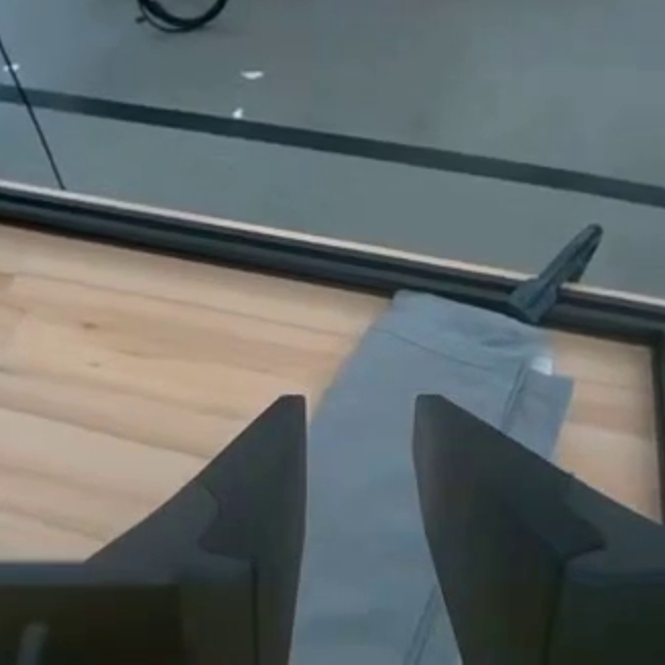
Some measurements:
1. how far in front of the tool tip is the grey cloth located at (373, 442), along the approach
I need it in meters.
0.226 m
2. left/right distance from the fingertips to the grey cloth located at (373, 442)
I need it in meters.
right: 0.027 m
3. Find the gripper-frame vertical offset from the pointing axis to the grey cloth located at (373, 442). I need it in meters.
down: 0.149 m
